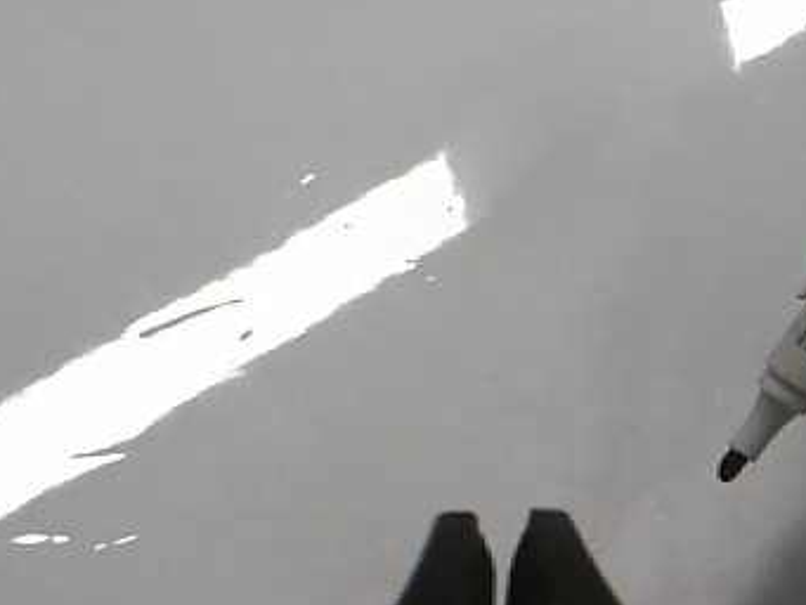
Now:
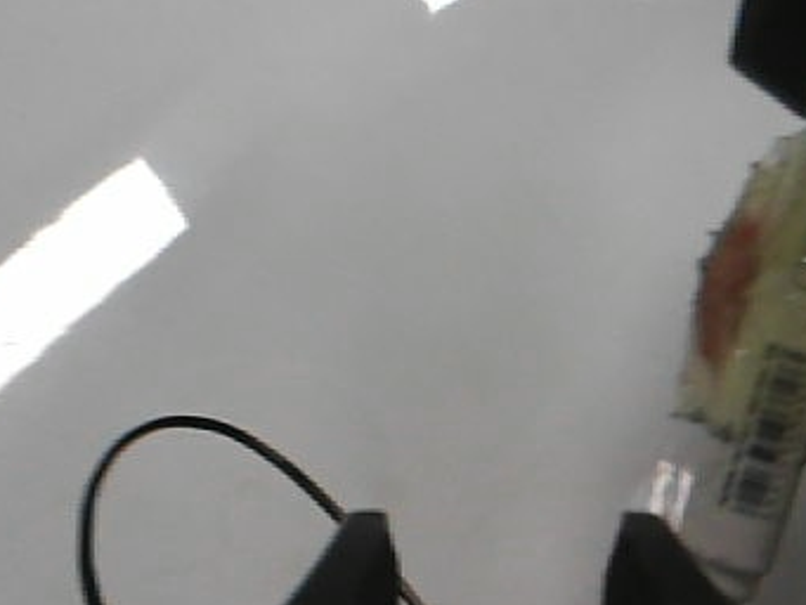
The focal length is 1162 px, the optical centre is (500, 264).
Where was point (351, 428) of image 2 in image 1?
[712, 408]
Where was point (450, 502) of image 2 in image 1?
[784, 486]
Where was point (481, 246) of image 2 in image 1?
out of view
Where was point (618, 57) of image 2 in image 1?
out of view
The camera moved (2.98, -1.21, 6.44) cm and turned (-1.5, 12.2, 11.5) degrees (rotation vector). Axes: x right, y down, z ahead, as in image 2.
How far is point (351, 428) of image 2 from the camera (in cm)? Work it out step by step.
In image 1: (712, 408)
Lens distortion: small
Without the rotation = (712, 408) rotated by (1.5, -12.2, -11.5) degrees = (484, 355)
Disparity in x = 484 − 351 = 133 px
Pixels from centre = 484 − 500 = -16 px
Depth = (focal length × move right − pixels from centre × move ahead) / disparity = (1162 × 2.98 − (-16) × 6.44) / 133 = (3462.76 − (-103.04)) / 133 = 3565.8 / 133 = 26.8 cm
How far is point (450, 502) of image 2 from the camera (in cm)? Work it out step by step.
In image 1: (784, 486)
Lens distortion: small
Without the rotation = (784, 486) rotated by (1.5, -12.2, -11.5) degrees = (566, 414)
Disparity in x = 566 − 450 = 116 px
Pixels from centre = 566 − 500 = 66 px
Depth = (focal length × move right − pixels from centre × move ahead) / disparity = (1162 × 2.98 − 66 × 6.44) / 116 = (3462.76 − 425.04) / 116 = 3037.72 / 116 = 26.2 cm
